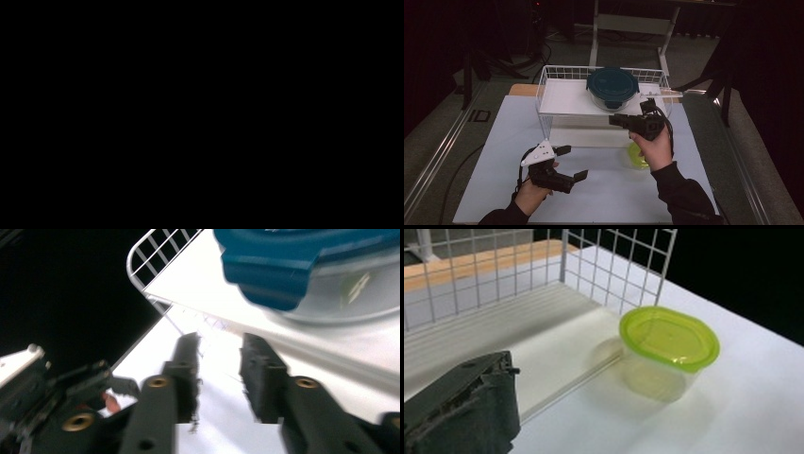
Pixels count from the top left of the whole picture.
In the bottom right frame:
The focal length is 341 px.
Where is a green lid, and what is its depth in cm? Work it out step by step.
Position in the image: (668, 337)
Endpoints: (621, 319), (717, 355)
Size in the image = sqrt((717 - 621)**2 + (355 - 319)**2) = 103 px
Actual size ~ 10.4 cm
Distance from the camera = focal length * actual size / size in the image = 341 * 10.4 / 103 = 34.4 cm
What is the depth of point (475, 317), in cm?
37.0
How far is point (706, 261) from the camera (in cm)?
123.2
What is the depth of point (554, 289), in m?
0.456
